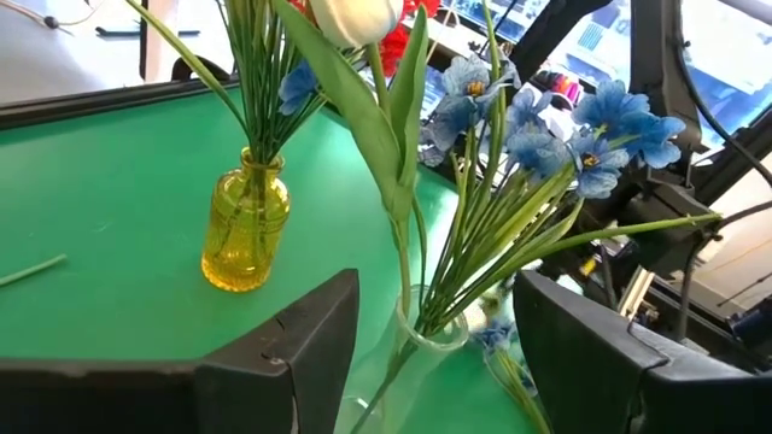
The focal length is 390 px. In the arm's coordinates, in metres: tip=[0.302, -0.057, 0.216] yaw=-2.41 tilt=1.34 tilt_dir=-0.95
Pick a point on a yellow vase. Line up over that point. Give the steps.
Yellow vase: pixel (247, 233)
Spot straight below the gripper: below the image
Error right in the image ≈ -0.069 m
Error up in the image ≈ 0.181 m
Image right, in the arm's axes = (cos(yaw), sin(yaw)) = (cos(-2.41), sin(-2.41)) = (-0.744, -0.668)
Image up, in the arm's axes = (-sin(yaw), cos(yaw)) = (0.668, -0.744)
Move = error right × image right + error up × image up = -0.069 × (-0.744, -0.668) + 0.181 × (0.668, -0.744) = (0.172, -0.089) m
New position = tip + move = (0.302, -0.057) + (0.172, -0.089) = (0.474, -0.146) m
Length of the move = √(0.172² + (-0.089)²) = 0.194 m
Already lined up (within 0.02 m)? 0.194 ≥ 0.02, so no
